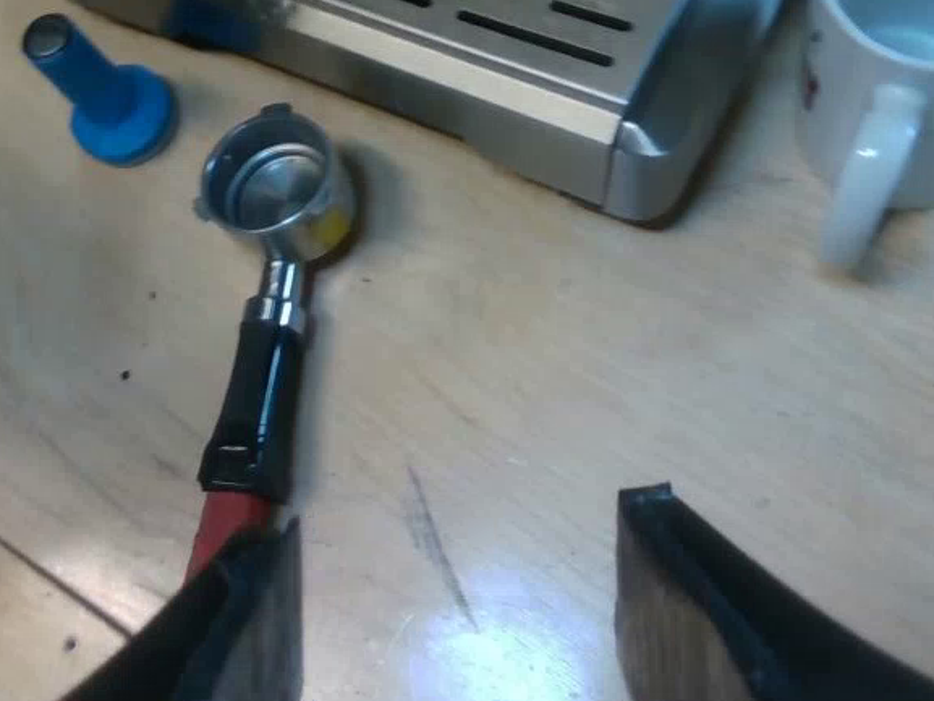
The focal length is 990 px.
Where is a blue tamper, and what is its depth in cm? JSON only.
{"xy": [101, 97], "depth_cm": 44.1}
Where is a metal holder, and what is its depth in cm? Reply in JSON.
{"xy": [279, 191], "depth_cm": 42.2}
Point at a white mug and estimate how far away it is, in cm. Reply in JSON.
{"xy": [870, 94], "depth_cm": 31.8}
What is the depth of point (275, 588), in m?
0.116
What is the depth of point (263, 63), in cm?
46.8
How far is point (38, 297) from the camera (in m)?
0.458
